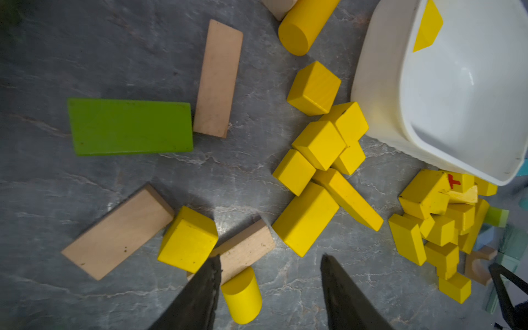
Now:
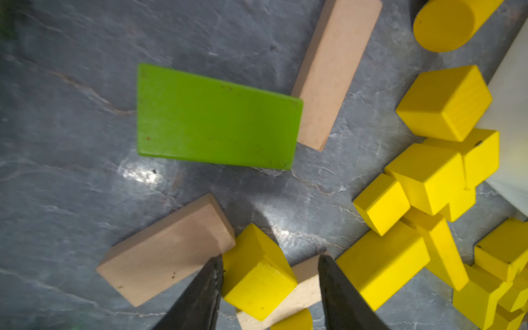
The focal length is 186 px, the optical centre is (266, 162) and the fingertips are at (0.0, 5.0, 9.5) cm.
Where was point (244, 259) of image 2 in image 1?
[173, 227]
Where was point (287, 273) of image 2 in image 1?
[207, 231]
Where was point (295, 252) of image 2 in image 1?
[234, 223]
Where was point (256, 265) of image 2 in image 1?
[176, 228]
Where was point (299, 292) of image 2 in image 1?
[238, 252]
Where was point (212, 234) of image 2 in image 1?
[151, 212]
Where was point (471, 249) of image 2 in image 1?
[397, 201]
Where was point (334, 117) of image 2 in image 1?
[228, 112]
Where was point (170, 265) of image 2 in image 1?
[120, 241]
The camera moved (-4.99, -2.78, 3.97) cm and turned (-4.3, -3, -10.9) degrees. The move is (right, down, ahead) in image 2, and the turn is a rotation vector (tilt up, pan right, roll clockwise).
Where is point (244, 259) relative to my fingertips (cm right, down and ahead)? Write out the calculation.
Same point in image 1: (173, 227)
Lens distortion: small
Without the rotation = (173, 227) rotated by (4.3, 3, 10.9) degrees = (178, 194)
Shift in x = 178 - 244 = -66 px
Pixels from centre = 178 - 266 = -88 px
Depth = (focal length × move right - pixels from centre × move ahead) / shift = (186 × (-4.99) - (-88) × 3.97) / (-66) = (-928.14 - (-349.36)) / (-66) = -578.78 / (-66) = 8.8 cm
Right of the camera ≈ -1.0 cm
Down from the camera ≈ 4.3 cm
From the fingertips = (right, down, depth) - fingertips = (-1.0, 4.3, 8.8) - (0.0, 5.0, 9.5) = (-1.0, -0.7, -0.7) cm
Between the fingers? maybe
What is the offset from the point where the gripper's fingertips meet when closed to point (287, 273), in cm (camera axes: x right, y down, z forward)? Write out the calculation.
Same point in image 1: (207, 231)
Lens distortion: small
Without the rotation = (207, 231) rotated by (4.3, 3, 10.9) degrees = (209, 204)
Shift in x = 209 - 287 = -78 px
Pixels from centre = 209 - 266 = -57 px
Depth = (focal length × move right - pixels from centre × move ahead) / shift = (186 × (-4.99) - (-57) × 3.97) / (-78) = (-928.14 - (-226.29)) / (-78) = -701.85 / (-78) = 9.0 cm
Right of the camera ≈ 1.1 cm
Down from the camera ≈ 5.0 cm
From the fingertips = (right, down, depth) - fingertips = (1.1, 5.0, 9.0) - (0.0, 5.0, 9.5) = (1.1, 0.0, -0.5) cm
Between the fingers? yes
